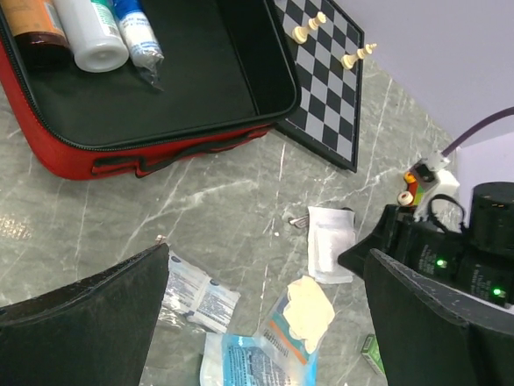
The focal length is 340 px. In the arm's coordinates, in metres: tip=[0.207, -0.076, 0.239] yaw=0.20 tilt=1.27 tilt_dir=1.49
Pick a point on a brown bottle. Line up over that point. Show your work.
Brown bottle: pixel (33, 22)
Spot straight below the gripper: (106, 282)
Error right in the image ≈ -0.097 m
Error up in the image ≈ 0.191 m
Image right, in the arm's axes = (cos(yaw), sin(yaw)) = (cos(0.20), sin(0.20)) = (0.980, 0.199)
Image up, in the arm's axes = (-sin(yaw), cos(yaw)) = (-0.199, 0.980)
Move = error right × image right + error up × image up = -0.097 × (0.980, 0.199) + 0.191 × (-0.199, 0.980) = (-0.133, 0.168) m
New position = tip + move = (0.207, -0.076) + (-0.133, 0.168) = (0.074, 0.092) m
Distance to move = √((-0.133)² + 0.168²) = 0.214 m
Already lined up (within 0.02 m)? 0.214 ≥ 0.02, so no
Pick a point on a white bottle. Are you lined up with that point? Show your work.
White bottle: pixel (96, 43)
Spot straight below the gripper: (106, 282)
Error right in the image ≈ -0.053 m
Error up in the image ≈ 0.194 m
Image right, in the arm's axes = (cos(yaw), sin(yaw)) = (cos(0.20), sin(0.20)) = (0.980, 0.199)
Image up, in the arm's axes = (-sin(yaw), cos(yaw)) = (-0.199, 0.980)
Move = error right × image right + error up × image up = -0.053 × (0.980, 0.199) + 0.194 × (-0.199, 0.980) = (-0.091, 0.180) m
New position = tip + move = (0.207, -0.076) + (-0.091, 0.180) = (0.116, 0.104) m
Distance to move = √((-0.091)² + 0.180²) = 0.202 m
Lined up (within 0.02 m)? 0.202 ≥ 0.02, so no
